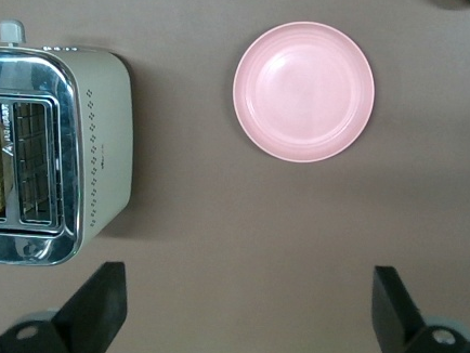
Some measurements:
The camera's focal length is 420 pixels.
Shifting the gripper to the camera's right: is that moving closer to the toaster?
Answer:
No.
Which gripper side, left or right, should face away from the toaster for a sideways push, as the camera sees it?
Answer:
Right.
